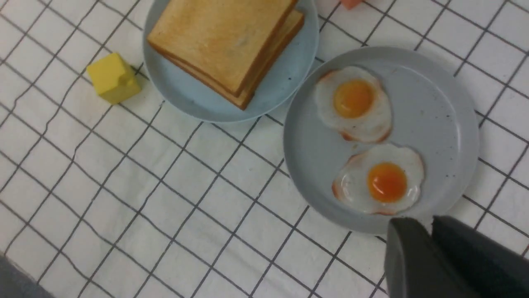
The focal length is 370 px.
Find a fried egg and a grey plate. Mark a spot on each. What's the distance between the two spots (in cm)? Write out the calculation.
Fried egg: pixel (349, 94), depth ≈ 37.9 cm
Grey plate: pixel (434, 116), depth ≈ 37.8 cm
Offset across the image ≈ 8.7 cm
Depth offset = 37.9 - 37.8 = 0.1 cm
Distance = sqrt(offset across the image^2 + depth offset^2) = sqrt(8.7^2 + 0.1^2) = 8.7 cm
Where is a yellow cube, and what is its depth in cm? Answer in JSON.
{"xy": [110, 73], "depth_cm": 38.3}
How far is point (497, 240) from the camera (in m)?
0.357
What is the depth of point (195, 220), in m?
0.385
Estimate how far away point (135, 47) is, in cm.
42.2
